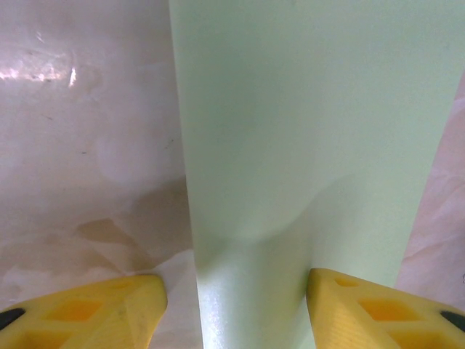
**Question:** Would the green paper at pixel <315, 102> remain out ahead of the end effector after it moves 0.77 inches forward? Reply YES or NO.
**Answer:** NO.

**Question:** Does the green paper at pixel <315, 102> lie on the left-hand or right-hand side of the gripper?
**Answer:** Right.

